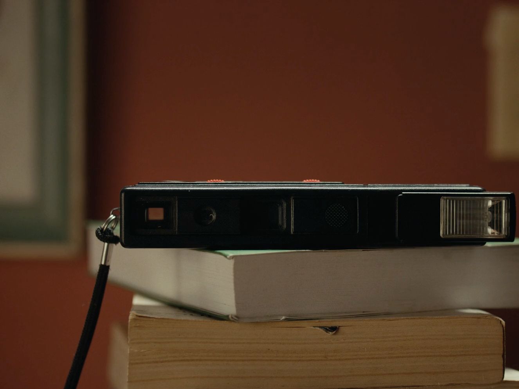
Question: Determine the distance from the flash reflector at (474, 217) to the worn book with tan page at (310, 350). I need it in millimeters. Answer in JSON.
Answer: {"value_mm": 80}

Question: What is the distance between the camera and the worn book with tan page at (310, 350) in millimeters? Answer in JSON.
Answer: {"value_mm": 344}

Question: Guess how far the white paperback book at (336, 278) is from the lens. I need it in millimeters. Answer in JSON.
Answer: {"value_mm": 344}

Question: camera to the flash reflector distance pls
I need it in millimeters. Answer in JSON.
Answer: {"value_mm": 345}

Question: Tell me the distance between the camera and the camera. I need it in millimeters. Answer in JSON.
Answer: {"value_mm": 337}

